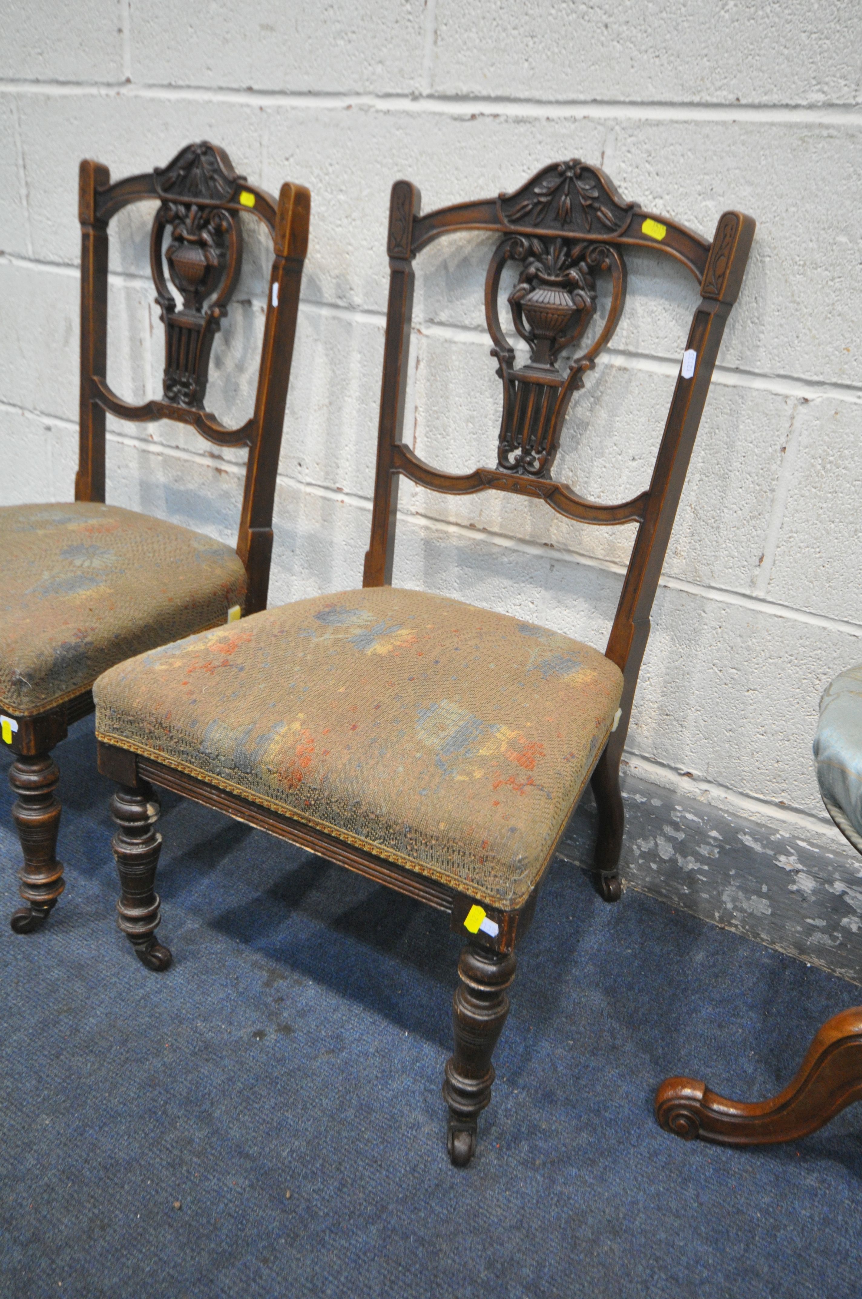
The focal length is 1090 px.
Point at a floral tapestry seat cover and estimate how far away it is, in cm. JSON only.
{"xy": [386, 728], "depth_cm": 105.4}
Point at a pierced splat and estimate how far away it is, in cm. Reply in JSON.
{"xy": [194, 261], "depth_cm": 146.4}
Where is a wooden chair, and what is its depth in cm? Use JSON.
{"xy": [414, 668], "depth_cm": 114.4}
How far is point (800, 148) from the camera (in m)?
1.165
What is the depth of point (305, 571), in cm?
166.0
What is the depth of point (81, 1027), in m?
1.229
